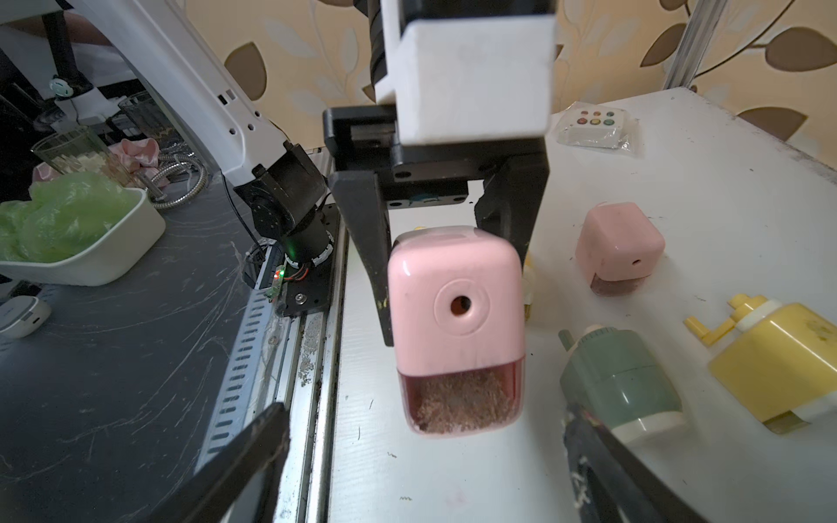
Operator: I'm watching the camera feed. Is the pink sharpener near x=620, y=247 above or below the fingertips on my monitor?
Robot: The pink sharpener near x=620, y=247 appears above the fingertips in the photo.
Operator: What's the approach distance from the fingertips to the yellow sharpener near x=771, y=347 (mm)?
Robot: The forward offset of the yellow sharpener near x=771, y=347 from the gripper's fingertips along the gripper's pointing direction is 110 millimeters.
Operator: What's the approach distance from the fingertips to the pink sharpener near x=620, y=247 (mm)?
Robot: The forward offset of the pink sharpener near x=620, y=247 from the gripper's fingertips along the gripper's pointing direction is 201 millimeters.
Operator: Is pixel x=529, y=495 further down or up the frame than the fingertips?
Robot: In the frame, pixel x=529, y=495 appears further down.
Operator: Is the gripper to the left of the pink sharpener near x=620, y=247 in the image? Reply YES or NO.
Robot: YES.
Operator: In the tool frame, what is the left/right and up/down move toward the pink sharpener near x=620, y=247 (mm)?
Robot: The sideways and vertical offset from the gripper's axis to the pink sharpener near x=620, y=247 is 189 millimeters right and 33 millimeters down.
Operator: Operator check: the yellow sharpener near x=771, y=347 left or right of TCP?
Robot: Relative to my fingers, the yellow sharpener near x=771, y=347 is on my right.
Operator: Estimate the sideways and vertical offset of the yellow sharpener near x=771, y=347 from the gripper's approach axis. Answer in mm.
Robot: To center the yellow sharpener near x=771, y=347 on the tool axis, the gripper moves 262 millimeters right and 69 millimeters down.
